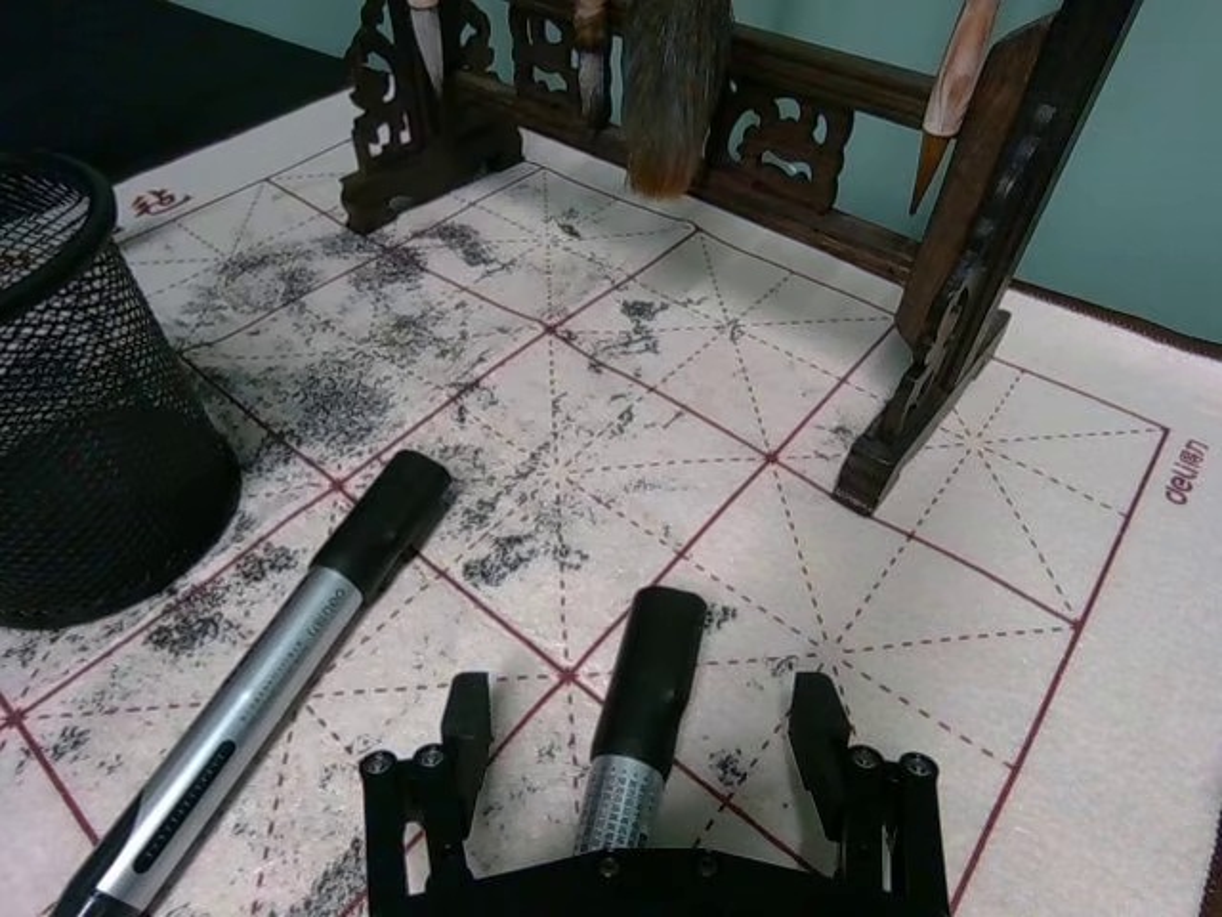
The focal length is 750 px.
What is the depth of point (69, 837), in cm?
17.0
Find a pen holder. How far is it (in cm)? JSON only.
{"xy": [77, 402], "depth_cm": 17.3}
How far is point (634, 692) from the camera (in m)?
0.175
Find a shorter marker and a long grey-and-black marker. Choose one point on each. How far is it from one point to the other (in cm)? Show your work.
Shorter marker: pixel (640, 717), depth ≈ 17.1 cm
Long grey-and-black marker: pixel (270, 677), depth ≈ 18.1 cm
Offset across the image ≈ 9.0 cm
Depth offset = 18.1 - 17.1 = 1.0 cm
Distance = √(offset across the image² + depth offset²) = √(9.0² + 1.0²) = 9.1 cm
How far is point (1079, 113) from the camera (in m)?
0.175
